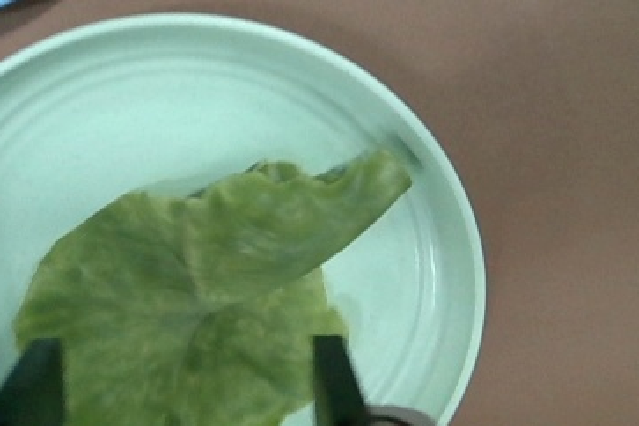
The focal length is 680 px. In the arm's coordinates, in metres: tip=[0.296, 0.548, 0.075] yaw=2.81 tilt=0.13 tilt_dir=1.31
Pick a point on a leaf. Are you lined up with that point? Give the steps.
Leaf: at (183, 305)
Where the gripper would land: (194, 274)
Error right in the picture ≈ -0.004 m
Error up in the picture ≈ -0.013 m
Picture right, in the arm's axes = (cos(yaw), sin(yaw)) = (cos(2.81), sin(2.81)) = (-0.946, 0.326)
Picture up, in the arm's axes = (-sin(yaw), cos(yaw)) = (-0.326, -0.946)
Move = error right × picture right + error up × picture up = -0.004 × (-0.946, 0.326) + (-0.013) × (-0.326, -0.946) = (0.008, 0.011) m
Goal = tip + move = (0.296, 0.548) + (0.008, 0.011) = (0.304, 0.559) m
Distance to move = √(0.008² + 0.011²) = 0.014 m
Lined up (within 0.02 m)? 0.014 < 0.02, so yes
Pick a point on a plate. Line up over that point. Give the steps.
Plate: at (164, 102)
Where the gripper would land: (194, 274)
Error right in the picture ≈ -0.008 m
Error up in the picture ≈ 0.049 m
Picture right, in the arm's axes = (cos(yaw), sin(yaw)) = (cos(2.81), sin(2.81)) = (-0.946, 0.326)
Picture up, in the arm's axes = (-sin(yaw), cos(yaw)) = (-0.326, -0.946)
Move = error right × picture right + error up × picture up = -0.008 × (-0.946, 0.326) + 0.049 × (-0.326, -0.946) = (-0.008, -0.049) m
Goal = tip + move = (0.296, 0.548) + (-0.008, -0.049) = (0.288, 0.499) m
Distance to move = √((-0.008)² + (-0.049)²) = 0.050 m
Lined up already (within 0.02 m)? 0.050 ≥ 0.02, so no
